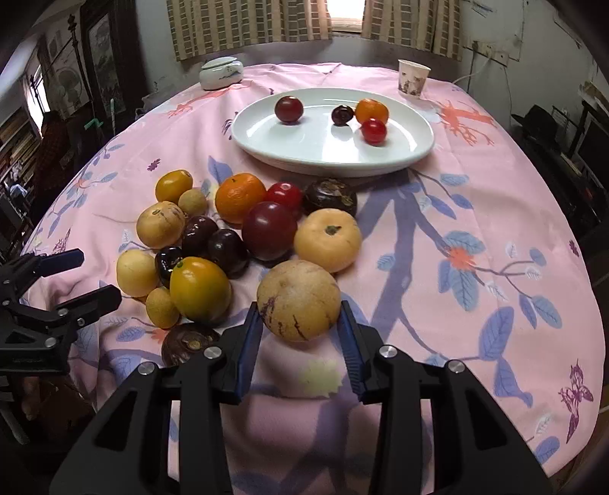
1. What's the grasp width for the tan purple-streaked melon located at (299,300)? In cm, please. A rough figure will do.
4 centimeters
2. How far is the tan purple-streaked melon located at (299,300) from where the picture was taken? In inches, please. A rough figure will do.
4 inches
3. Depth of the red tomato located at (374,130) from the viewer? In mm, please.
238 millimeters
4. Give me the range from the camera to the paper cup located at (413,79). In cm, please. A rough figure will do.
35 centimeters
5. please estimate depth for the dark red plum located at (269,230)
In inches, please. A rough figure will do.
6 inches
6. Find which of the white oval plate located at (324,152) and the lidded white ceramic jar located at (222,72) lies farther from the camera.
the lidded white ceramic jar
